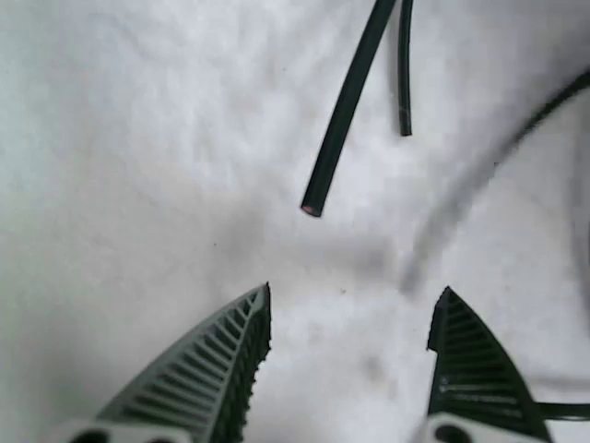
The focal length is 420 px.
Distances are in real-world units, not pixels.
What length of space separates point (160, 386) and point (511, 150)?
11.9 centimetres

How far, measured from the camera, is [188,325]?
0.155 metres

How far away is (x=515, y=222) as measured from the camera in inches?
5.29

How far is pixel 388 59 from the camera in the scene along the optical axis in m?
0.132

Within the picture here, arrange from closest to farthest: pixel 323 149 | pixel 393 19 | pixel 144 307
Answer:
pixel 323 149, pixel 393 19, pixel 144 307

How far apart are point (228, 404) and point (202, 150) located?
88 millimetres

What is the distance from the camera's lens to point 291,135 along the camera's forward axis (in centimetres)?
14.0

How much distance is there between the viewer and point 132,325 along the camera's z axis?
15.7 cm

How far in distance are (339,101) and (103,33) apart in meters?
0.095

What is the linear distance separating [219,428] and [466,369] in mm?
53

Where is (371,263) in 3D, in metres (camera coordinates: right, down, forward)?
(0.026, 0.014, 0.142)

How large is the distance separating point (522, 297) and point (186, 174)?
12.0cm

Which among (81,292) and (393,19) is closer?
(393,19)

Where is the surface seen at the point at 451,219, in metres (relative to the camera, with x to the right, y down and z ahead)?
(0.051, -0.001, 0.137)

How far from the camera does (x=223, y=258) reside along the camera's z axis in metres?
0.149

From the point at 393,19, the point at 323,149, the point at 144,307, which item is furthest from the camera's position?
the point at 144,307

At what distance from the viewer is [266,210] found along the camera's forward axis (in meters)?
0.144

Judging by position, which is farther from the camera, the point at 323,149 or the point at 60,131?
the point at 60,131

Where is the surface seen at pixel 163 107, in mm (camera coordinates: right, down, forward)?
(-46, -39, 144)

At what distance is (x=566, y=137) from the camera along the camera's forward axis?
129mm

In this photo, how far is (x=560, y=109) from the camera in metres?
0.128

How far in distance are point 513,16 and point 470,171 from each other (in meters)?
0.048
